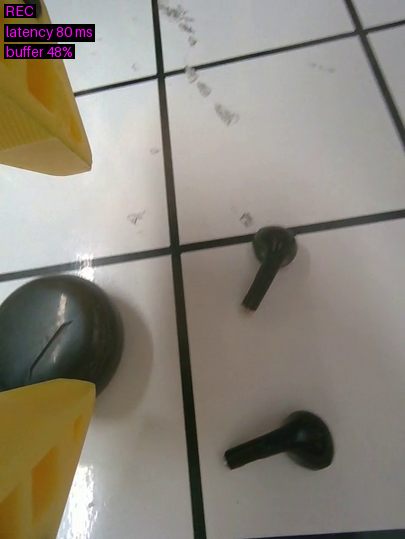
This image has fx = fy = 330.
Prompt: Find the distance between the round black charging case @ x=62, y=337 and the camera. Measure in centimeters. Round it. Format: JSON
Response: {"value_cm": 12}

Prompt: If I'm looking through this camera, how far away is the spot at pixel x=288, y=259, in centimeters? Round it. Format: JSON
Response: {"value_cm": 12}

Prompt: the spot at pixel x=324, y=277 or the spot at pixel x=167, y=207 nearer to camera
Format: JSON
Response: {"value": "spot at pixel x=324, y=277"}

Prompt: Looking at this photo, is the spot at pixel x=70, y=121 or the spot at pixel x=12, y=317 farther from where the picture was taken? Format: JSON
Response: {"value": "spot at pixel x=12, y=317"}

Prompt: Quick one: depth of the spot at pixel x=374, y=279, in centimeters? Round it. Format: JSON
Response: {"value_cm": 12}

